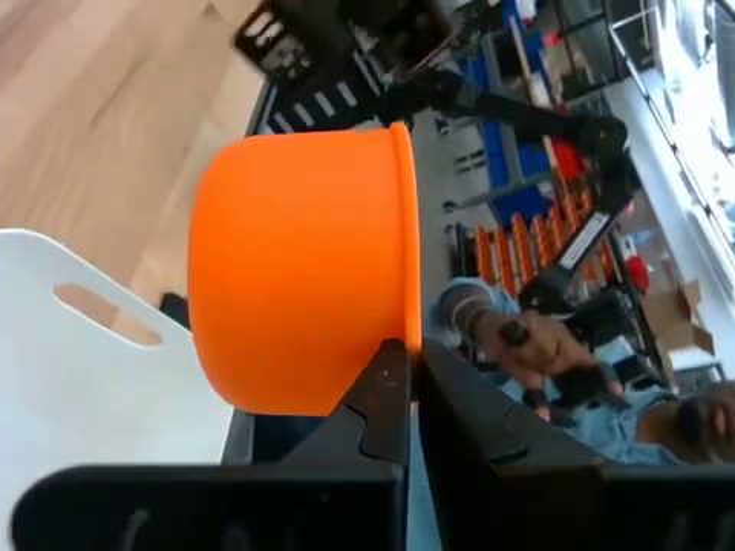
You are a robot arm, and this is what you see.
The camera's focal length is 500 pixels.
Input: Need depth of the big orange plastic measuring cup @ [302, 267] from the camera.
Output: 0.107 m.
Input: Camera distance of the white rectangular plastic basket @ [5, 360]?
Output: 0.238 m.
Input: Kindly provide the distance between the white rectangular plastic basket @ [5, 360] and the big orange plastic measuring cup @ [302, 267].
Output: 0.214 m.
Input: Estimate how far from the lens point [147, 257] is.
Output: 0.336 m.
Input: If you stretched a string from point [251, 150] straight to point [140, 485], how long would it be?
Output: 0.100 m.
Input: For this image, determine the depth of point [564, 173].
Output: 4.107 m.
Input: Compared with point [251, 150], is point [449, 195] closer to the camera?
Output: No.
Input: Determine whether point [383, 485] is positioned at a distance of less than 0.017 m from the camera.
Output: No.
